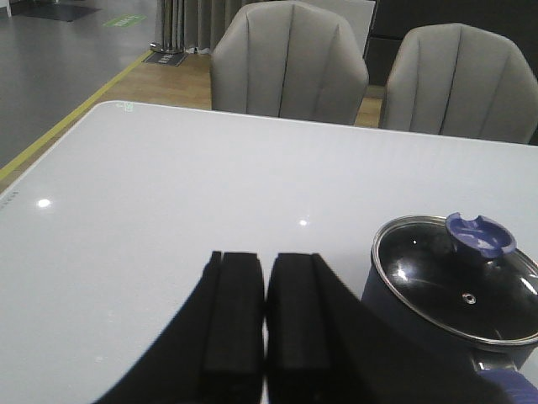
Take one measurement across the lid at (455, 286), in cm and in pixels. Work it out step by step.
Physical size ≈ 11.1 cm
Edges: (455, 214), (455, 333)
Size in the image = 333 - 214 = 119 px
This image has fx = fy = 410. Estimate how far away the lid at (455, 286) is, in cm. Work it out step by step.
Distance = focal length * physical size / size in the image = 410 * 11.1 / 119 = 38.2 cm
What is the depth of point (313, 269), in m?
0.10
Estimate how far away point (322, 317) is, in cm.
8.5
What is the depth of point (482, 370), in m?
0.33
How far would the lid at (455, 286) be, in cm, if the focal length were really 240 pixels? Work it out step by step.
Distance = focal length * physical size / size in the image = 240 * 11.1 / 119 = 22.4 cm
